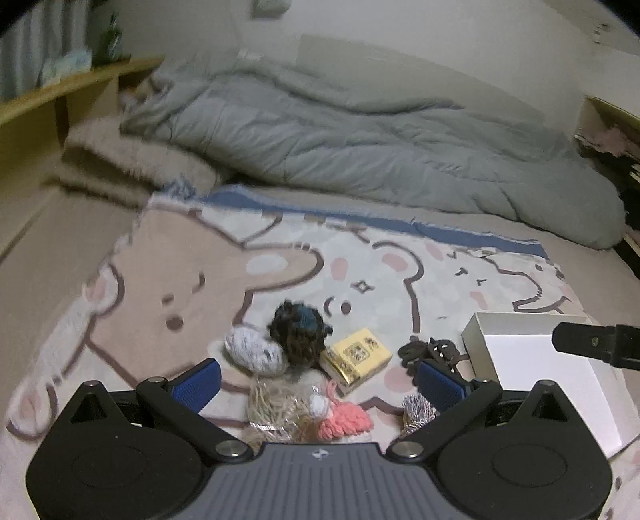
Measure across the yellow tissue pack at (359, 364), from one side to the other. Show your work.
Actual span ≈ 5.5 cm
Edges: (342, 340), (369, 378)
Span in the image = √((369 - 342)² + (378 - 340)²) = 47 px
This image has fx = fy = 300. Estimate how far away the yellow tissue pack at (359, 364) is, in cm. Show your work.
Distance from the camera = focal length · actual span / span in the image = 300 · 5.5 / 47 = 35.1 cm
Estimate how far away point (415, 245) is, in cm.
55.1
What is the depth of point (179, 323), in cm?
36.5
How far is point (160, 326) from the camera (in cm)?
35.6
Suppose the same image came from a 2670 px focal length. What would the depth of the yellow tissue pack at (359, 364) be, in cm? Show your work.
Distance from the camera = focal length · actual span / span in the image = 2670 · 5.5 / 47 = 312.4 cm
